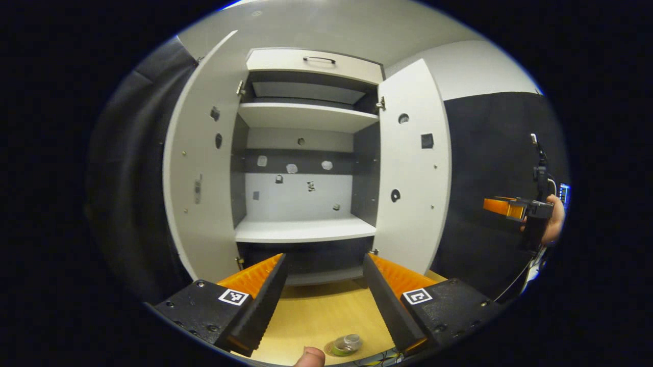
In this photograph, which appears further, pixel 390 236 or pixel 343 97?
pixel 343 97

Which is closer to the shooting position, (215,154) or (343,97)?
(215,154)

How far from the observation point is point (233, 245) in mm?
377

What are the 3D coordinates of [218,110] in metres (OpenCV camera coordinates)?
(-0.223, -0.180, 0.250)

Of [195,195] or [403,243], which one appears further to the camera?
[403,243]

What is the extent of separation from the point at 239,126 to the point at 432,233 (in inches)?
25.93

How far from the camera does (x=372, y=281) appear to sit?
0.110 m

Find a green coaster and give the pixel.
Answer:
(337, 350)

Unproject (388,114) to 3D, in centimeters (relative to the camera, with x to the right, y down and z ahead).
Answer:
(20.1, -26.0, 44.7)

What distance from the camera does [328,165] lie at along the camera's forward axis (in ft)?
2.377

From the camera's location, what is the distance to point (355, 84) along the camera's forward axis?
1.608 ft

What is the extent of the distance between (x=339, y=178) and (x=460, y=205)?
0.836 metres

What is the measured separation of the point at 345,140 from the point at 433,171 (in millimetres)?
511

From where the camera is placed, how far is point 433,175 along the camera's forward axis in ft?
0.988

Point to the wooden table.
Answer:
[317,311]

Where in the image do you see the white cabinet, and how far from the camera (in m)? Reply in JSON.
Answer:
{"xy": [305, 230], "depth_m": 0.527}

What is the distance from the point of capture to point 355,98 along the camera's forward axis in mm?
632

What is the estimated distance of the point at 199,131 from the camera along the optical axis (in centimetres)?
19.5

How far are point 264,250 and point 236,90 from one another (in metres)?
0.704

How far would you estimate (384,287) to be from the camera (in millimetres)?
84
